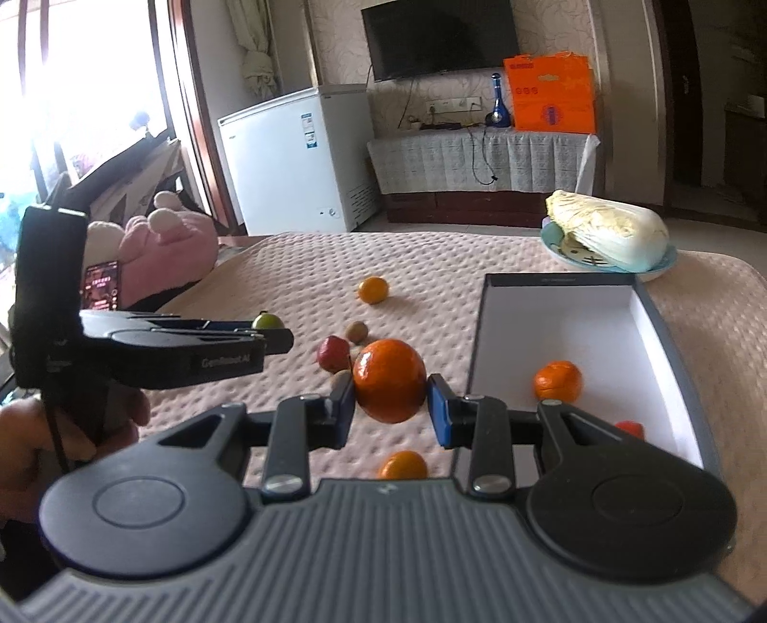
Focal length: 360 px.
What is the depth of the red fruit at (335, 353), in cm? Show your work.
Actual span ≈ 3.2 cm
Edge pixels: (317, 354), (349, 353)
Span in the image = √((349 − 317)² + (354 − 353)²) = 32 px
Depth = focal length × actual span / span in the image = 360 × 3.2 / 32 = 36.0 cm
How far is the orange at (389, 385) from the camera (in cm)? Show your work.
Actual span ≈ 3.4 cm
Edge pixels: (389, 339), (389, 423)
Span in the image = 423 − 339 = 84 px
Depth = focal length × actual span / span in the image = 360 × 3.4 / 84 = 14.6 cm
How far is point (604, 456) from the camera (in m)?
0.057
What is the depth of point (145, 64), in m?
1.520
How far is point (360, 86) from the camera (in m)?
1.926
